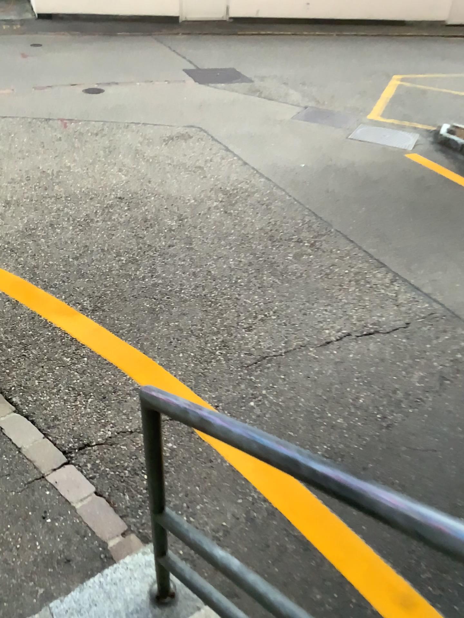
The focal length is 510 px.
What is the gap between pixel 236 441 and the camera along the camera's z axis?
0.79 metres

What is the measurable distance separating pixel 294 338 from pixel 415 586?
1.31 meters

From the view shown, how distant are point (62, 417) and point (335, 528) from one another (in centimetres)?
125

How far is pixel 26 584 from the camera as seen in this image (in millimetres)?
1690

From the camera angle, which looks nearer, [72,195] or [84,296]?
[84,296]

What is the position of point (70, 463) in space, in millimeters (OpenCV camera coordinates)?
(-658, 659, 2088)

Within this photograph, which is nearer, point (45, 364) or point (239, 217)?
point (45, 364)

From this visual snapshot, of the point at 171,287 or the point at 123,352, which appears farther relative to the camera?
the point at 171,287

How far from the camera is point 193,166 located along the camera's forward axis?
183 inches

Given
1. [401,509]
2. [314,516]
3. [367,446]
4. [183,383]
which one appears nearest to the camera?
[401,509]

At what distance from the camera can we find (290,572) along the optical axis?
5.75 feet

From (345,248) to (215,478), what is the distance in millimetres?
2056

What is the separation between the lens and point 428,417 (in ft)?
7.67

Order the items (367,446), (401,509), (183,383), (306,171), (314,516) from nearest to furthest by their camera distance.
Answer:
(401,509) < (314,516) < (367,446) < (183,383) < (306,171)

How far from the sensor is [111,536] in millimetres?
1846

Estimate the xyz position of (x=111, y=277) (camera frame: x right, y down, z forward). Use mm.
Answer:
(-752, -156, 3205)

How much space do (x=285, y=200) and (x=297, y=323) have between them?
5.20ft

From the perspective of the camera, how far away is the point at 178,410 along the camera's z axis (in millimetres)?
923

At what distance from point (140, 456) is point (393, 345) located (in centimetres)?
145

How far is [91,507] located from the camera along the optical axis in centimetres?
194

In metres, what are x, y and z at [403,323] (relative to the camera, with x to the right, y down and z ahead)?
(0.98, 0.12, 2.90)

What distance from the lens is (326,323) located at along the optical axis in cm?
290

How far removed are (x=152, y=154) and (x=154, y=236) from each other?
157cm
